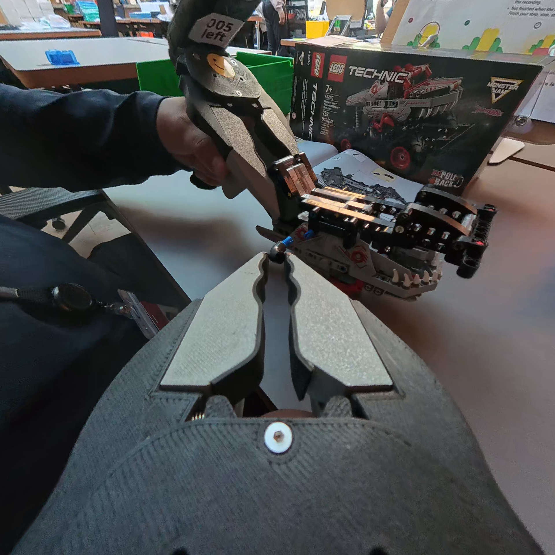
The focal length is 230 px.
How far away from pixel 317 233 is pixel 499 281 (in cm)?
19.7

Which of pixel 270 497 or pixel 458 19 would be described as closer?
pixel 270 497

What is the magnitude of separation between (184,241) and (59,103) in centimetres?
18.4

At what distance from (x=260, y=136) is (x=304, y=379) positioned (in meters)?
0.23

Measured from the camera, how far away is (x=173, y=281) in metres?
0.24

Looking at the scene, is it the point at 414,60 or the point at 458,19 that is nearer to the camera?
the point at 414,60

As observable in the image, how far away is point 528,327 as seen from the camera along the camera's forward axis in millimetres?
197

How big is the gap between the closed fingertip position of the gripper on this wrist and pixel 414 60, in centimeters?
34.0

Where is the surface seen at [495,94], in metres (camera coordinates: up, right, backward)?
(0.204, 0.243, -0.259)

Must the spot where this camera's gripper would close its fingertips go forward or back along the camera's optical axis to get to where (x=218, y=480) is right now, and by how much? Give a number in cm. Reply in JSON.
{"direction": "back", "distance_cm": 10.9}

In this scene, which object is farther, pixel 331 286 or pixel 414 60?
pixel 414 60

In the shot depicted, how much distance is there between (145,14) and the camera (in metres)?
3.35

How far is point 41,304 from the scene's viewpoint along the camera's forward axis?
0.567 ft

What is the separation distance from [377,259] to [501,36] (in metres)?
0.45

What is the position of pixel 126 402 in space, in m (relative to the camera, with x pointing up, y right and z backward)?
(-0.032, -0.039, -0.060)

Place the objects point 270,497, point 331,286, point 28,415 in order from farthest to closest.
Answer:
point 28,415 → point 331,286 → point 270,497

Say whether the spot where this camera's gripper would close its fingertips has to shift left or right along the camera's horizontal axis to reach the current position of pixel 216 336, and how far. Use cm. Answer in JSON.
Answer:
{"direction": "left", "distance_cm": 2.0}

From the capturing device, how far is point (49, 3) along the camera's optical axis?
95.74 inches

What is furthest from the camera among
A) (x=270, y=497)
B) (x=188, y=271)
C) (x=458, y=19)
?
(x=458, y=19)

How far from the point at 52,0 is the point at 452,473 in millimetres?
8364

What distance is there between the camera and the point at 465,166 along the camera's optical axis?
31.0cm

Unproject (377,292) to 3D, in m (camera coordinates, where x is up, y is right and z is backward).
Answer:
(-0.012, 0.081, -0.188)

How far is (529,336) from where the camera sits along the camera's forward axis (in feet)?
0.63

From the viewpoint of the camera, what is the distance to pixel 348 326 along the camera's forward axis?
8.3 cm

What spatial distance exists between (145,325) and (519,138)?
21.71 inches

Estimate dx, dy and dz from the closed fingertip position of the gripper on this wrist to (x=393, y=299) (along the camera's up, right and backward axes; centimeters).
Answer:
(-3.5, 10.8, -6.3)

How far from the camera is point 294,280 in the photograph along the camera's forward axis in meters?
0.11
